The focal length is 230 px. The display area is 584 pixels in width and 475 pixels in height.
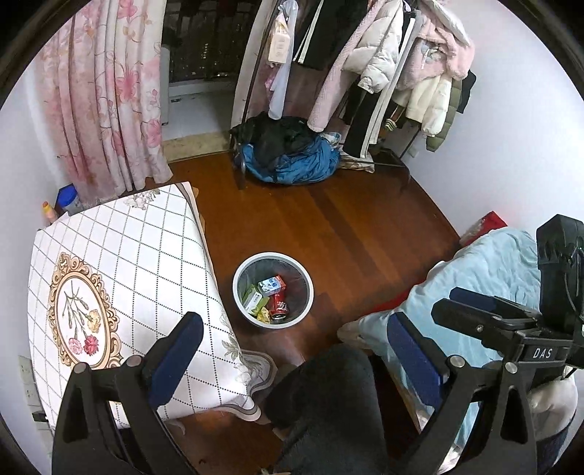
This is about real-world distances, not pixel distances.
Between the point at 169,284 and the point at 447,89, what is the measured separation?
1.531 metres

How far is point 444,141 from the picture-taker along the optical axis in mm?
1352

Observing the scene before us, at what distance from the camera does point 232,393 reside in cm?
33.6

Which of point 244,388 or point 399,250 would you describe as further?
point 399,250

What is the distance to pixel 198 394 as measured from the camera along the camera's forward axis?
31.7cm

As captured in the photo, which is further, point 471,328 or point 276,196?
point 276,196

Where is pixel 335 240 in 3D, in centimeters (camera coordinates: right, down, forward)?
(22.1, -4.0, 116.5)

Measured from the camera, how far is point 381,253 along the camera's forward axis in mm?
1208

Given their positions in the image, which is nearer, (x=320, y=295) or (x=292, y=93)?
(x=320, y=295)

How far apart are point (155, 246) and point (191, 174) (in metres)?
0.876

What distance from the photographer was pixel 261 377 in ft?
1.407

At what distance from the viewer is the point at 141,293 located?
1.251 ft

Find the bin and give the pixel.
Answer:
[241, 292]

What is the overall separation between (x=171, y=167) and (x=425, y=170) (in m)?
1.949

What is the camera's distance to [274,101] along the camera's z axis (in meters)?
0.931

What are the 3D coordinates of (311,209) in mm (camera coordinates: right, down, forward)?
(102, -216, 1243)

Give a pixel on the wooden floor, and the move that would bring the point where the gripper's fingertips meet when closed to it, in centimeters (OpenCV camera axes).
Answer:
(365, 219), offset (44.2, -20.9, 119.0)

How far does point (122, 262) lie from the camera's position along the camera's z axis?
1.306 feet

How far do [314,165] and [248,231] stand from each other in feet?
1.728
